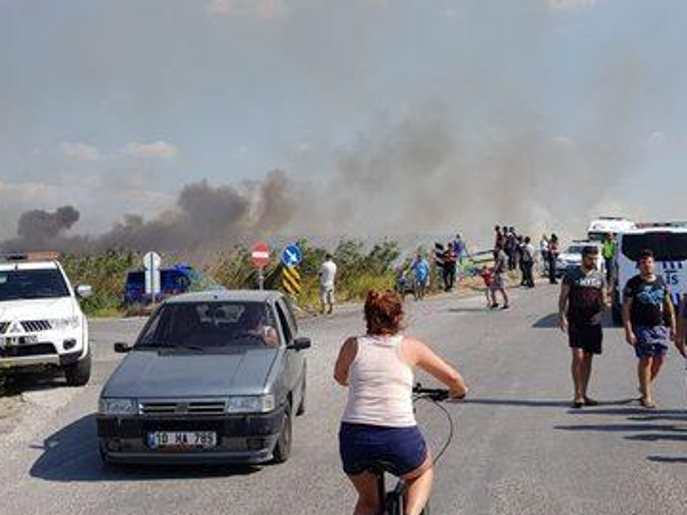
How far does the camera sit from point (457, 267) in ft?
111

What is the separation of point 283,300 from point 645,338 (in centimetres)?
374

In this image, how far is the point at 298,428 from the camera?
9333 millimetres

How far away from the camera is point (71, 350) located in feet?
40.5

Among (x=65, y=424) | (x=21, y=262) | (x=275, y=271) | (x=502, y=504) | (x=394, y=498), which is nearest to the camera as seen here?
(x=394, y=498)

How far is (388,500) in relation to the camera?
4.52 meters

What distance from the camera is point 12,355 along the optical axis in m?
12.1

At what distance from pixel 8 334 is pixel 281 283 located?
54.9ft

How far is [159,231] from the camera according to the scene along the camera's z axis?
6520cm

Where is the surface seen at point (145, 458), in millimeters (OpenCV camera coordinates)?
(-1562, 1592, 7466)

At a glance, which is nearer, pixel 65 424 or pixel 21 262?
pixel 65 424

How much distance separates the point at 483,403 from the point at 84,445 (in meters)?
4.32

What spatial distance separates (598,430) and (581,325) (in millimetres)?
1465

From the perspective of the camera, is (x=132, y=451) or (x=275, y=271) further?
(x=275, y=271)

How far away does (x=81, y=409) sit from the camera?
35.8 ft

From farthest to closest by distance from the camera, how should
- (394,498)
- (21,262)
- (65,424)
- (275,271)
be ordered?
(275,271), (21,262), (65,424), (394,498)

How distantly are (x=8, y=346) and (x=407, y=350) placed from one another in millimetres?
8836

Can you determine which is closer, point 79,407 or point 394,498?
point 394,498

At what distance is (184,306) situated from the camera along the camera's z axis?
9025mm

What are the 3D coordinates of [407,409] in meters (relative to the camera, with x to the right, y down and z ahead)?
(0.30, 0.71, 4.46)

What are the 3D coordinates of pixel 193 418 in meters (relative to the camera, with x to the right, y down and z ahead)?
(-1.18, 1.27, 7.43)

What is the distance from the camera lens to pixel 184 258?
178 ft

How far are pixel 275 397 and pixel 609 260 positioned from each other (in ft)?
69.7
